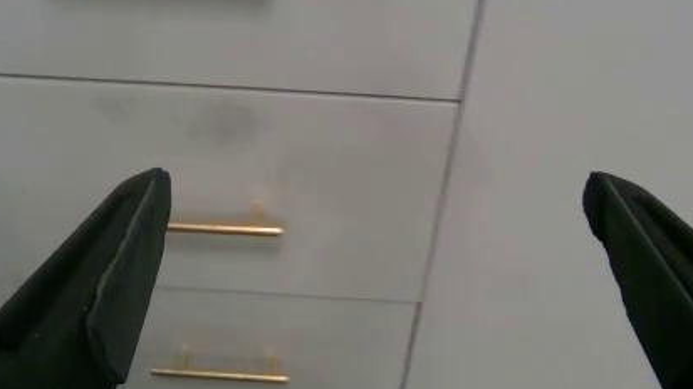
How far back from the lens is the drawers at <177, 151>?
I'd estimate 43.3 cm.
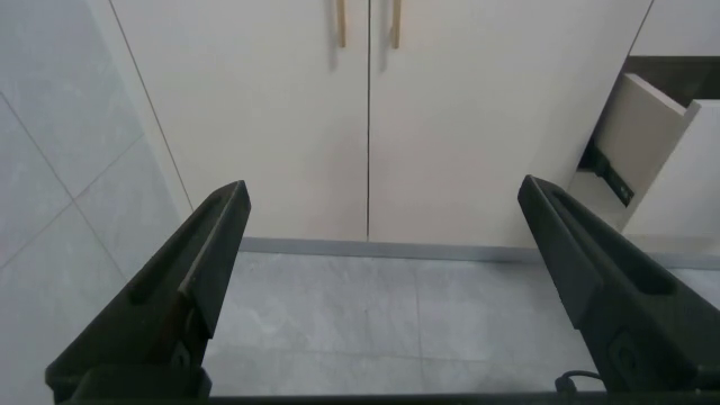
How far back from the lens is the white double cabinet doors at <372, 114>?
I'd estimate 67.5 cm.
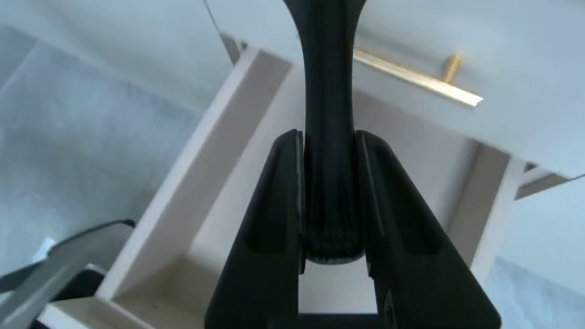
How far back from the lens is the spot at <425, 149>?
I'd estimate 56.8 cm.
